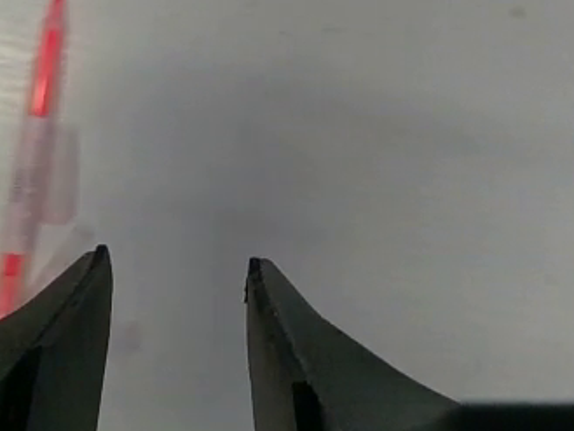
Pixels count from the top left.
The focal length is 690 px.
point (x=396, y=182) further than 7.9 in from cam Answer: yes
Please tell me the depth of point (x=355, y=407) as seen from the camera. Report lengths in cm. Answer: about 7.5 cm
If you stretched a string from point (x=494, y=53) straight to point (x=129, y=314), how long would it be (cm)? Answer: about 17.5 cm
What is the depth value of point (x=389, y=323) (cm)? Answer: about 28.4 cm
